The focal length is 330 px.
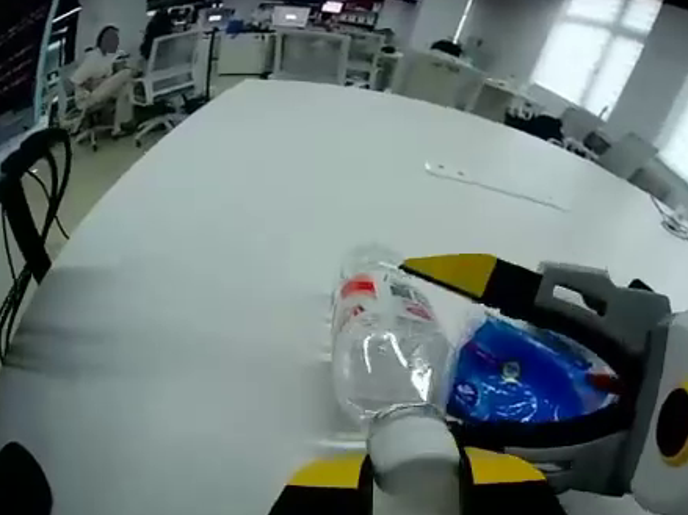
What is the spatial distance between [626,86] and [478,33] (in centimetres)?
366.7

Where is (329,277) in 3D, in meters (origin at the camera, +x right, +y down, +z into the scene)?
(-0.012, 0.017, 0.281)

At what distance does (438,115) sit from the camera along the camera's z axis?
2.761ft

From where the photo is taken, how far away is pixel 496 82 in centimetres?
286.7

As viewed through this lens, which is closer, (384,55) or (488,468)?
(488,468)

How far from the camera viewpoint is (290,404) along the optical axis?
0.190 metres

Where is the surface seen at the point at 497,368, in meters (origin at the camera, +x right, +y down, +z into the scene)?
(0.110, 0.079, 0.211)

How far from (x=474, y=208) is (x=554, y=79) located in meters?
4.205

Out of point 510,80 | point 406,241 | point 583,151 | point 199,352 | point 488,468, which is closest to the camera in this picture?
point 488,468

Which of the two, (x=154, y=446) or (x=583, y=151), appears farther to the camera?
(x=583, y=151)

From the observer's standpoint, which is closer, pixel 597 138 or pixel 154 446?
pixel 154 446

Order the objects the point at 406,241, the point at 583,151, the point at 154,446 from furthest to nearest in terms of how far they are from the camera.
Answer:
the point at 583,151 > the point at 406,241 > the point at 154,446

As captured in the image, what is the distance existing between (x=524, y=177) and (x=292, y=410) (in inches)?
24.36

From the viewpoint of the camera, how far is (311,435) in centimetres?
17.5

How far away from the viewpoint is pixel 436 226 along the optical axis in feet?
1.216

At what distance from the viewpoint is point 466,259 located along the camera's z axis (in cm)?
14.3

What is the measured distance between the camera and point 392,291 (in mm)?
156

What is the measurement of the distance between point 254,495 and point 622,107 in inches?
141.50

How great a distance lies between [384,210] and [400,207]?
2.5cm

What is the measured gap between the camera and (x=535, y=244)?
0.387m

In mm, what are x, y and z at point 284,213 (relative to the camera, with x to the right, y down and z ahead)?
(-63, -47, 346)

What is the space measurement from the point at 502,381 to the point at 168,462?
23.2cm

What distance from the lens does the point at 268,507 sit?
13.8cm
